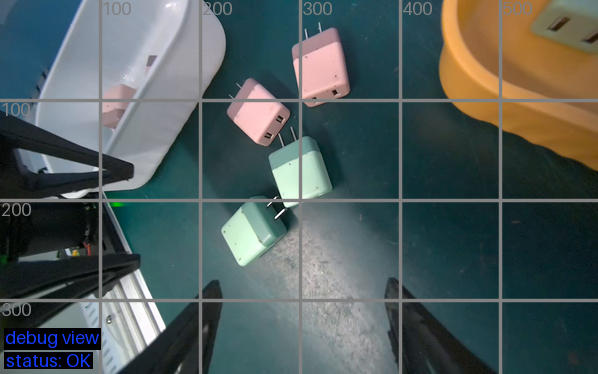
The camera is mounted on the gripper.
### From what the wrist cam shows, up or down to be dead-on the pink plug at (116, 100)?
up

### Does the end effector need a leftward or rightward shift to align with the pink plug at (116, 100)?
left

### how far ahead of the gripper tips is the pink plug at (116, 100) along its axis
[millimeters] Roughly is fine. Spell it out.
two hundred nine millimetres

